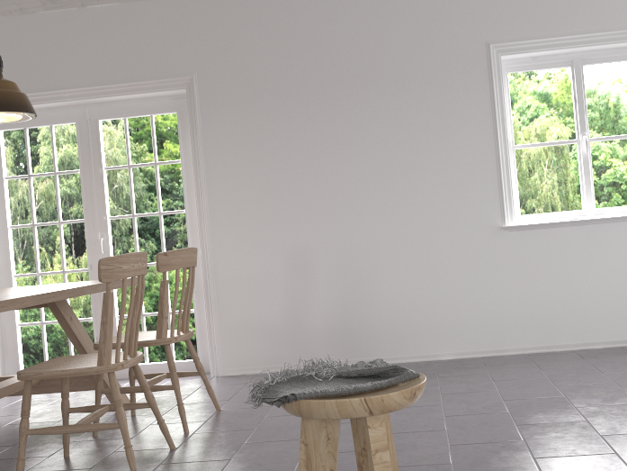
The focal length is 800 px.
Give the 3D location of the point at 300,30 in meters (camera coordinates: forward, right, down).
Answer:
(5.45, -0.08, -1.40)

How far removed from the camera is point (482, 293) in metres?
5.31

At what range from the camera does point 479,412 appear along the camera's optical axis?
377 centimetres

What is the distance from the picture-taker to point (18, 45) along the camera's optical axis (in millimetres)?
5700

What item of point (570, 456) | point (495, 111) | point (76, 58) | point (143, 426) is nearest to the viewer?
point (570, 456)

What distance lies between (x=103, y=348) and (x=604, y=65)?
12.9ft

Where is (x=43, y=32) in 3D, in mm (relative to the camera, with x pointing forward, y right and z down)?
(5675, -1890, -1420)

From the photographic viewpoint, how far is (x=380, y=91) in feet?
17.7

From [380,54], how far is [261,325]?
2017 mm

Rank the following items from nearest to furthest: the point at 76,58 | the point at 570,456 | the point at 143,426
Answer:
the point at 570,456, the point at 143,426, the point at 76,58

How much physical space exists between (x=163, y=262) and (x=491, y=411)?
1749 mm

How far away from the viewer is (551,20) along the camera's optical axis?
5.24m

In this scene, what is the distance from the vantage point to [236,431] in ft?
12.6

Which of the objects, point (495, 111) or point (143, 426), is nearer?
point (143, 426)

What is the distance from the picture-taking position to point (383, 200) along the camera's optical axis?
539 cm

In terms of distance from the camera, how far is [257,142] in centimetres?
549

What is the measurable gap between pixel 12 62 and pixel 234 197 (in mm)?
1854

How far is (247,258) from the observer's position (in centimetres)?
551

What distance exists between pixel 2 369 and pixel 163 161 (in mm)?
1920

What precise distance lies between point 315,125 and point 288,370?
3331mm

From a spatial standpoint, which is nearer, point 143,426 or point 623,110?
point 143,426

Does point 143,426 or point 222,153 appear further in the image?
point 222,153

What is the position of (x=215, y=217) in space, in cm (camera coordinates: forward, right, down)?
(554, -67, -12)
